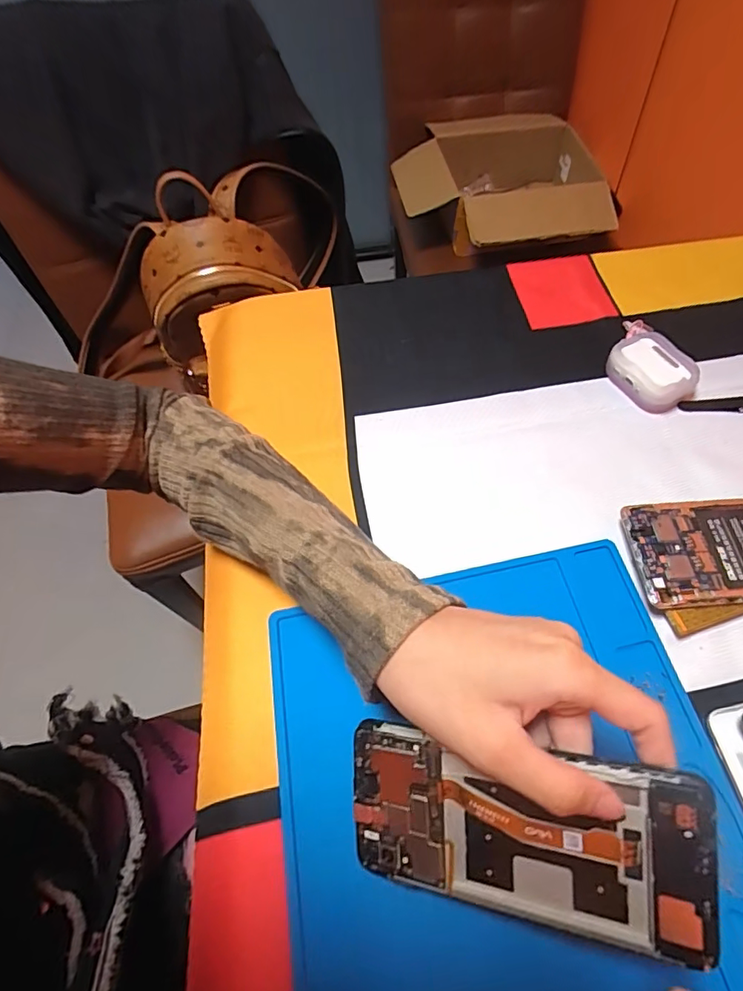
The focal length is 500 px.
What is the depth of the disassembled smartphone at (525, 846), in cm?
21.3
